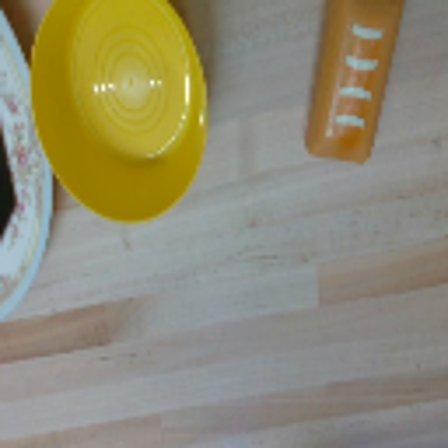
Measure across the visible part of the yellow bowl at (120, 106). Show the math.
True size ≈ 10.9 cm
Opposite edges: (33, 112), (204, 112)
Size in pixels = 204 - 33 = 171 px
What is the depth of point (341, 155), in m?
0.31
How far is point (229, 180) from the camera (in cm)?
33.3
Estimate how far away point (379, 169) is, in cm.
33.4
